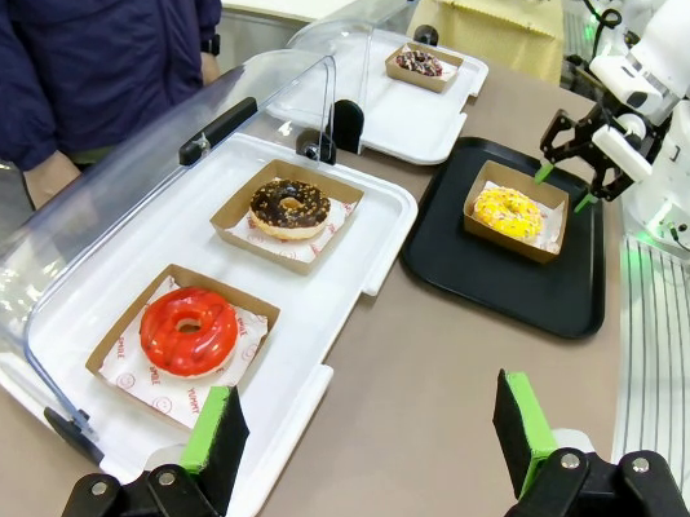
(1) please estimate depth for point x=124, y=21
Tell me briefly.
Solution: Roughly 517 mm from the viewpoint.
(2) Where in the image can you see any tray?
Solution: x=489, y=281
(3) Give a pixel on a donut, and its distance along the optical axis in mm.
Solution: x=507, y=211, 593 mm
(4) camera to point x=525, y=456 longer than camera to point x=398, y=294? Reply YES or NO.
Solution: NO
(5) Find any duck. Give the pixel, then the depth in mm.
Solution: The camera can't see the duck from here.
